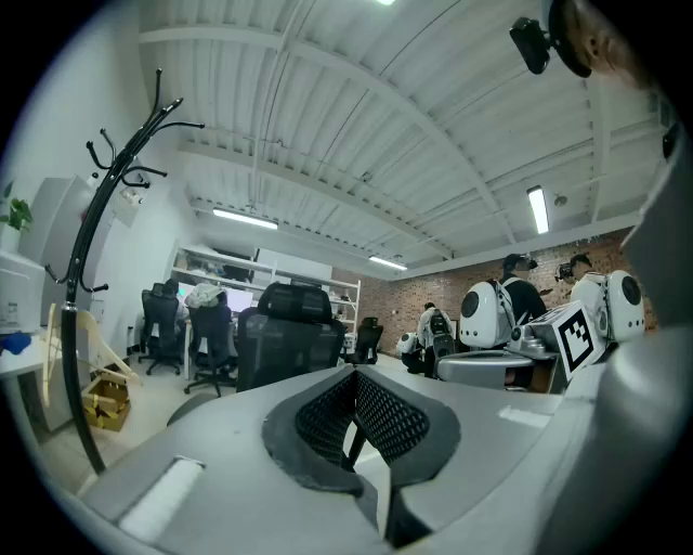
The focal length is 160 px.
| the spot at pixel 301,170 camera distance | 1.88 m |
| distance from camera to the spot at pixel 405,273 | 4.61 m |
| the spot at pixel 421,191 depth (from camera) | 1.99 m |
